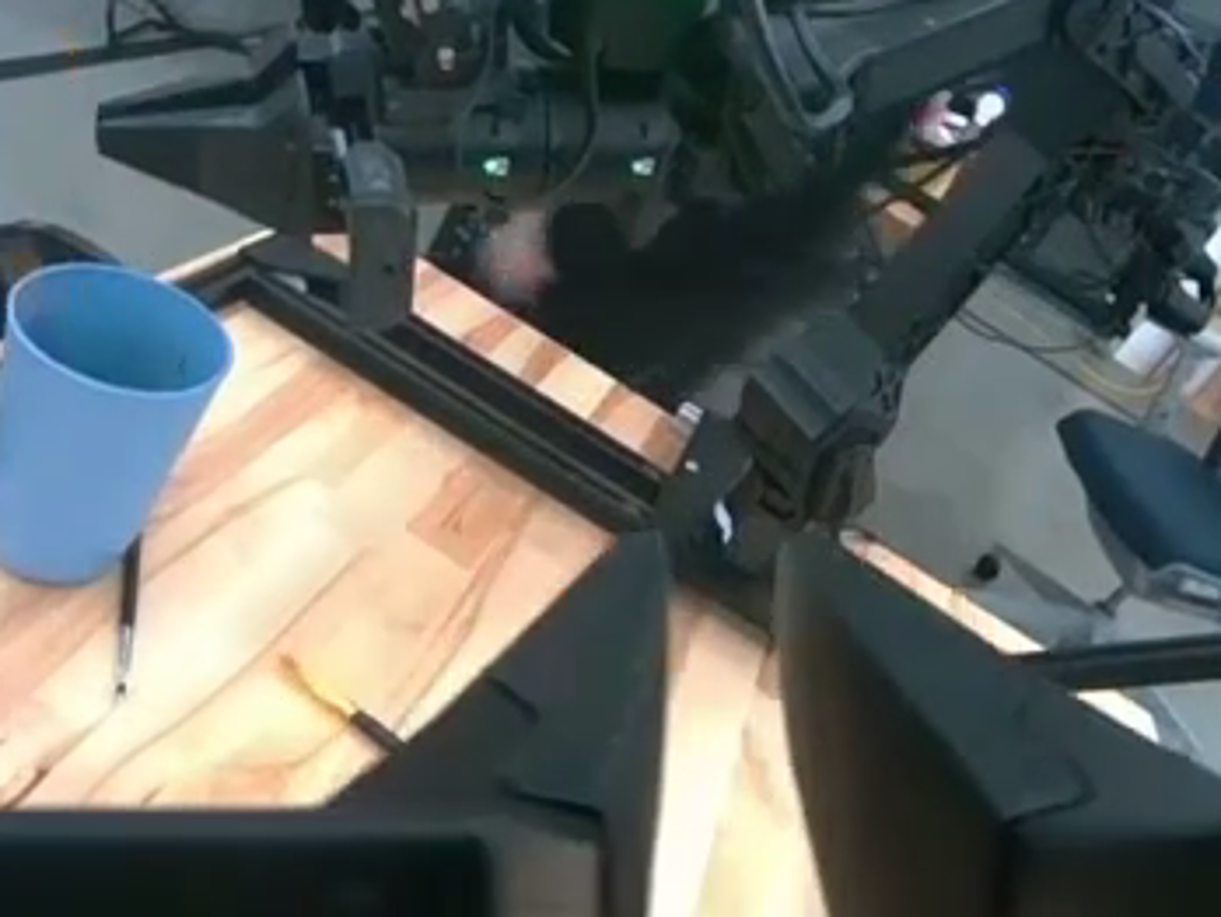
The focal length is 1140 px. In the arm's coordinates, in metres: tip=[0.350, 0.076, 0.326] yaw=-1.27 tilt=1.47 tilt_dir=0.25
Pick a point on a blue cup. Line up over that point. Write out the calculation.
Blue cup: at (99, 414)
Going straight down, the gripper lands: below the picture
Offset right in the picture ≈ -0.132 m
Offset up in the picture ≈ 0.287 m
Picture right, in the arm's axes = (cos(yaw), sin(yaw)) = (cos(-1.27), sin(-1.27)) = (0.296, -0.955)
Picture up, in the arm's axes = (-sin(yaw), cos(yaw)) = (0.955, 0.296)
Move = offset right × picture right + offset up × picture up = -0.132 × (0.296, -0.955) + 0.287 × (0.955, 0.296) = (0.235, 0.211) m
Goal = tip + move = (0.350, 0.076) + (0.235, 0.211) = (0.585, 0.287) m
Distance to move = √(0.235² + 0.211²) = 0.316 m
Lined up before the move (within 0.02 m)? 0.316 ≥ 0.02, so no
